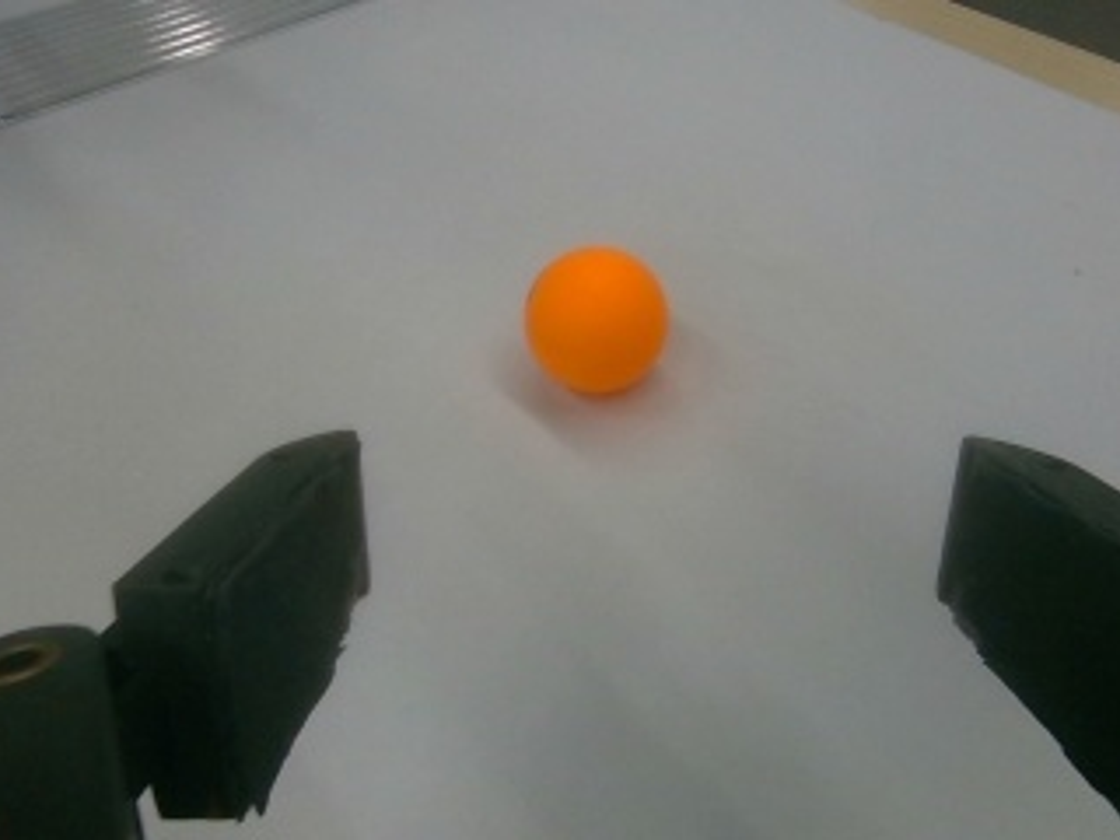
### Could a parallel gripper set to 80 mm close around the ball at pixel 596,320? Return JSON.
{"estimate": true}

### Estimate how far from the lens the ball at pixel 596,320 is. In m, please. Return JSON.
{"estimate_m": 0.201}

